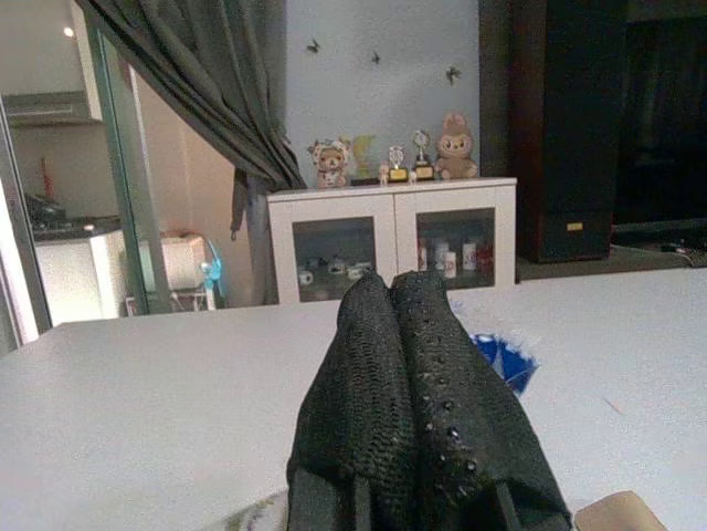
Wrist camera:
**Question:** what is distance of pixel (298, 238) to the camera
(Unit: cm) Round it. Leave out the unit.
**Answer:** 116

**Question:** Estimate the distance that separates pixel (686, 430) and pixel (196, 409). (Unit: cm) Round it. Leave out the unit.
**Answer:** 42

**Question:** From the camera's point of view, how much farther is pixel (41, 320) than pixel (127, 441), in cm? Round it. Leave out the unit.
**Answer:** 79

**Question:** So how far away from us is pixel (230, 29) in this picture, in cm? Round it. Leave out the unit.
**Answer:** 119

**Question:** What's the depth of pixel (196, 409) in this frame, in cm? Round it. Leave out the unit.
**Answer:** 43

